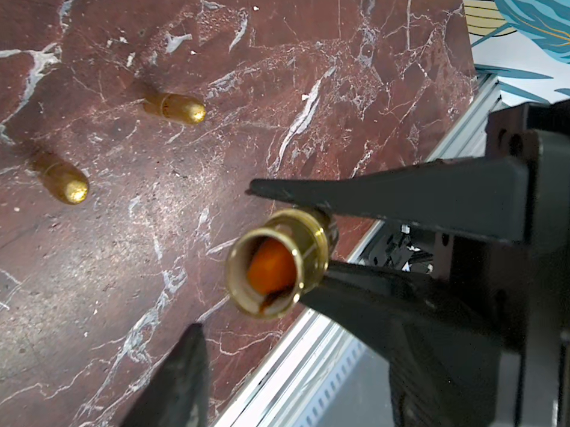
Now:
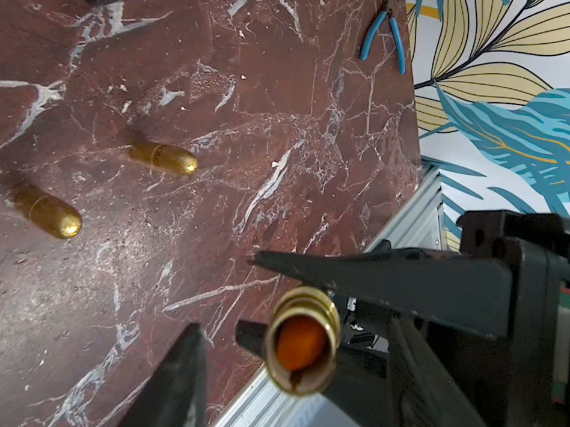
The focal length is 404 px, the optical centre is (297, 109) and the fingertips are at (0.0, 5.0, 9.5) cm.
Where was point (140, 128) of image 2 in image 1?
[150, 79]
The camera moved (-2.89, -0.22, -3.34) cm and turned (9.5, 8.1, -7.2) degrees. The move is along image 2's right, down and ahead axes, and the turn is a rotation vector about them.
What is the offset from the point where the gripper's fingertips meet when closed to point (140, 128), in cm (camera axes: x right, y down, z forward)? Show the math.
Match in image 1: (150, 79)
Lens distortion: small
Without the rotation = (150, 79) rotated by (-9.5, -8.1, 7.2) degrees = (83, 123)
Shift in x = 83 - 140 = -57 px
Pixels from centre = 83 - 297 = -214 px
Depth = (focal length * move right - pixels from centre * move ahead) / shift = (404 * (-2.89) - (-214) * (-3.34)) / (-57) = (-1167.56 - 714.76) / (-57) = -1882.32 / (-57) = 33.0 cm
Right of the camera ~ -12.9 cm
Down from the camera ~ 1.4 cm
Offset = (right, down, depth) - fingertips = (-12.9, 1.4, 33.0) - (0.0, 5.0, 9.5) = (-12.9, -3.6, 23.5) cm
Is that point where the fingertips would close? no
